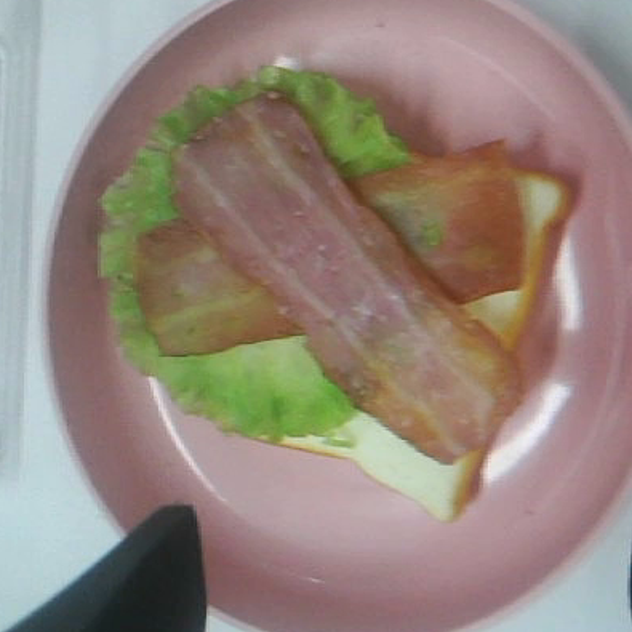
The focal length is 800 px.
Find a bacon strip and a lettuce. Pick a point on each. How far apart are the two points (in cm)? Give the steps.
Bacon strip: pixel (413, 360), depth ≈ 23.4 cm
Lettuce: pixel (264, 389), depth ≈ 25.7 cm
Gap across the image ≈ 4.9 cm
Depth gap = 25.7 - 23.4 = 2.3 cm
Total distance = √(gap across the image² + depth gap²) = √(4.9² + 2.3²) = 5.4 cm
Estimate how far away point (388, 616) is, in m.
0.26
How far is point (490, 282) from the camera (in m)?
0.23
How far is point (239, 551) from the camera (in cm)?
28.1
